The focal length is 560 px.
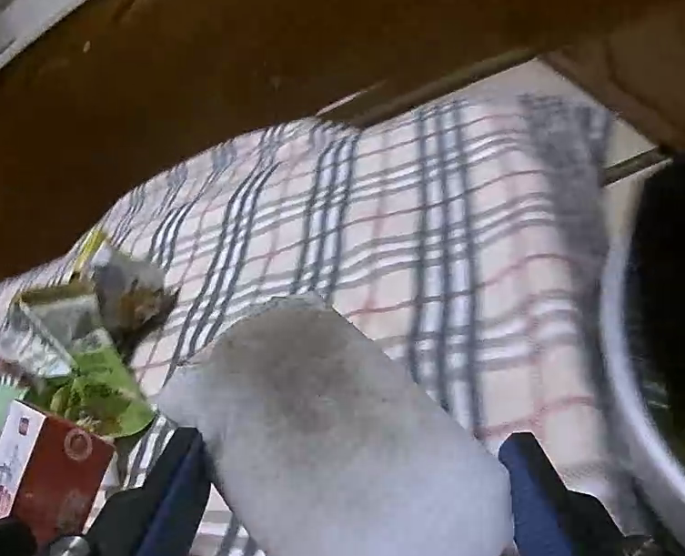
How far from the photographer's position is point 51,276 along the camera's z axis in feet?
1.739

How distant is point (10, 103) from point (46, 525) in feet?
5.406

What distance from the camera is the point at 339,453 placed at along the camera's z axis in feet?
0.376

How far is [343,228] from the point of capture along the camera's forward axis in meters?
0.333

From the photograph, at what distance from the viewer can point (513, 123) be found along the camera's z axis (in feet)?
1.101

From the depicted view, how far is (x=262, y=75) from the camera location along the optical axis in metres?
1.455

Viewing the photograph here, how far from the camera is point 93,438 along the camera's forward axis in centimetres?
18.0

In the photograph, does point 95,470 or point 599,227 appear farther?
point 599,227

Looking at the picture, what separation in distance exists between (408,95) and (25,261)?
1.131 m

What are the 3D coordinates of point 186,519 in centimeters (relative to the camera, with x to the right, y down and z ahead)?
(-3.0, 4.6, 9.7)

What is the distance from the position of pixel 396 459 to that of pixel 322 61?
4.840 feet

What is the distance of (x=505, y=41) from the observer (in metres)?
1.443

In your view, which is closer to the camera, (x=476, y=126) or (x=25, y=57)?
(x=476, y=126)

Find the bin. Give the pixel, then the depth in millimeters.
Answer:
[630,398], 143 millimeters

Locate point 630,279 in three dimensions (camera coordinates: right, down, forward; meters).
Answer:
(0.096, 0.000, 0.169)

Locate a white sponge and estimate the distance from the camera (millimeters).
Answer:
(339, 470), 112 millimeters

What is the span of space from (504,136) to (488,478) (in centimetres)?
25.3

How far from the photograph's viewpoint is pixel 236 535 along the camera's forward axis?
0.212 m

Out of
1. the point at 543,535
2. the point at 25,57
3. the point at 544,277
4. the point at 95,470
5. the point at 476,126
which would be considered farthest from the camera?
the point at 25,57
